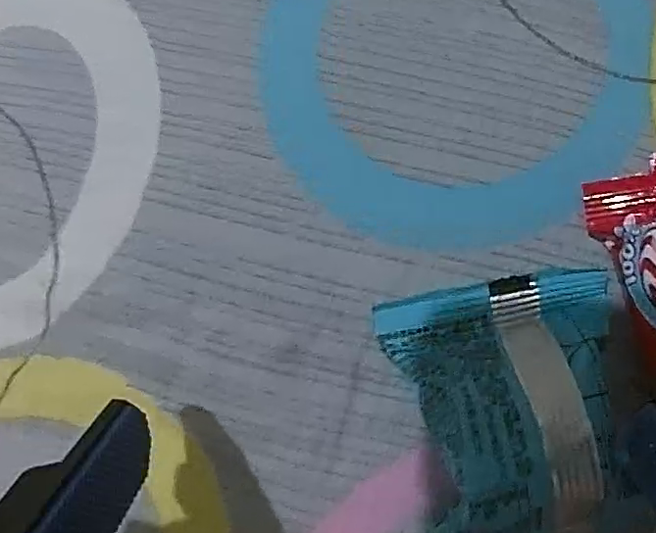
> What's the camera depth reading for the point at (397, 528)? Measure in centimetres.
13.8 centimetres
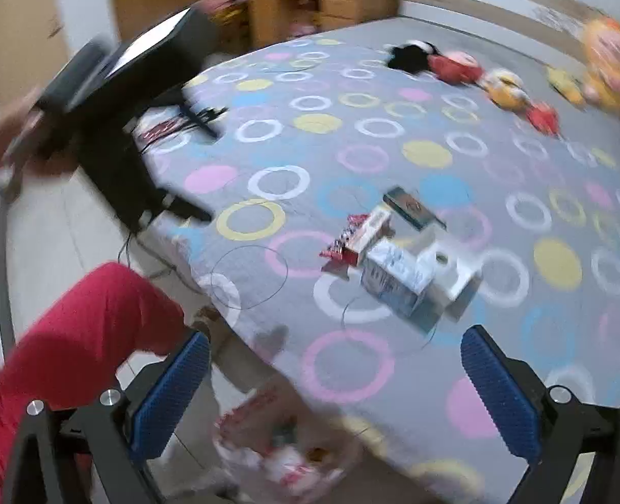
> What's the camera depth reading for the point at (268, 489)? Measure in centimetres.
44.8 centimetres
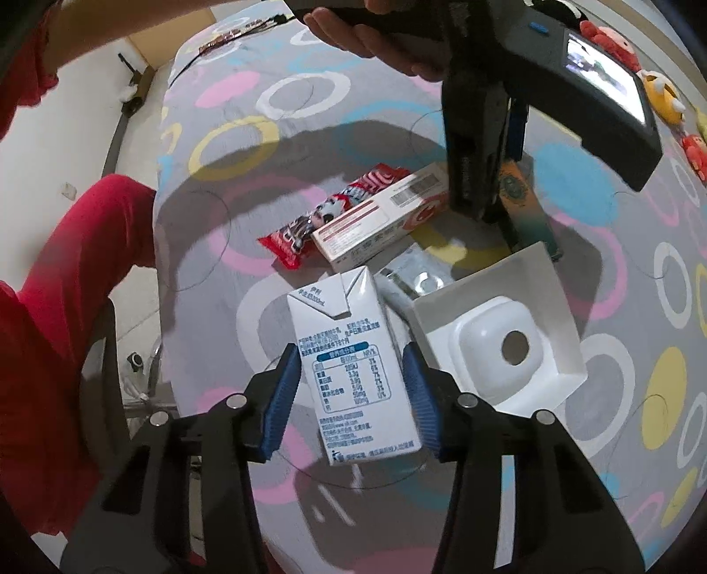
> What's the camera depth reading for the point at (300, 197)? Measure in centimetres.
21.2 centimetres
